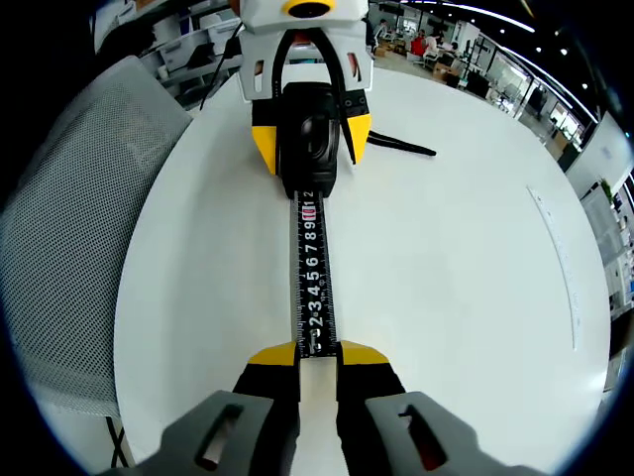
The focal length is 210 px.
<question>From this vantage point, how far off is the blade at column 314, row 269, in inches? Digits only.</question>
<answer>5.4</answer>
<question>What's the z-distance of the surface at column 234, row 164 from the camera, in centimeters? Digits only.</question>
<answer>19.8</answer>
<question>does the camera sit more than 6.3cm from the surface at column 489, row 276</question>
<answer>yes</answer>
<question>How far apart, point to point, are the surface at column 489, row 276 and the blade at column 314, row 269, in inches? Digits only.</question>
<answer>6.4</answer>
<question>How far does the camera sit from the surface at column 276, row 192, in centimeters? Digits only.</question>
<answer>18.0</answer>
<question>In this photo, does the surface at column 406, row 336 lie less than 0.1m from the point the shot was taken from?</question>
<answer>no</answer>
